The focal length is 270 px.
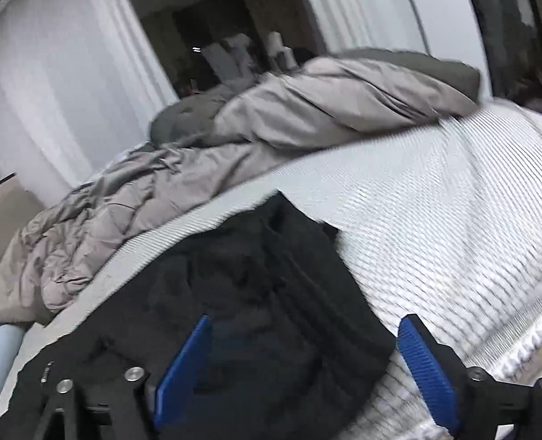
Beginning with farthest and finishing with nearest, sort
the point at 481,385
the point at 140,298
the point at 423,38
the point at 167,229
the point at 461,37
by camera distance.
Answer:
the point at 423,38, the point at 461,37, the point at 167,229, the point at 140,298, the point at 481,385

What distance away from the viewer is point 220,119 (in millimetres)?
770

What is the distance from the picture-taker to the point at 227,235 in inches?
17.27

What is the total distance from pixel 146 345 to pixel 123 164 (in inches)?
31.83

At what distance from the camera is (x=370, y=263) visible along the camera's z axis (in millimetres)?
283

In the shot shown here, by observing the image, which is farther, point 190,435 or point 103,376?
point 103,376

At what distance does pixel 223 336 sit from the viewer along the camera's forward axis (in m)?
0.260

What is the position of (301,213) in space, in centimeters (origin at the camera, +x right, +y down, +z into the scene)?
(4.2, -0.9, 38.2)

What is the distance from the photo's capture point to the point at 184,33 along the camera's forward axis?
331.2cm

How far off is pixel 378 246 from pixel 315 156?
38.3cm

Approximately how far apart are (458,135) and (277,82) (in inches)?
17.96

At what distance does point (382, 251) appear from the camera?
0.945ft

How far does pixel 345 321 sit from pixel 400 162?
0.344m

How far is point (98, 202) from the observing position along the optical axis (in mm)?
930

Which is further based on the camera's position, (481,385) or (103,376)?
(103,376)

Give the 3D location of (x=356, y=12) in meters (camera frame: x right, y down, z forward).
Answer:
(0.725, -2.007, 1.968)

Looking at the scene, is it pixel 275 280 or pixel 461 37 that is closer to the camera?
pixel 275 280

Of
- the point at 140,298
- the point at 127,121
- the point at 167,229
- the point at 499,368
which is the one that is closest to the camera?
the point at 499,368

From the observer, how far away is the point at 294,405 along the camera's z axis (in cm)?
17.0

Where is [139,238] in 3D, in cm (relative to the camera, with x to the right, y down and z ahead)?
(-41.4, 5.0, 79.1)

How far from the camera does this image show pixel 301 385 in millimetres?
180

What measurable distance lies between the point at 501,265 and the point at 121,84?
2.567 m

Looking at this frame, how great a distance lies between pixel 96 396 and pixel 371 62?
0.686 m
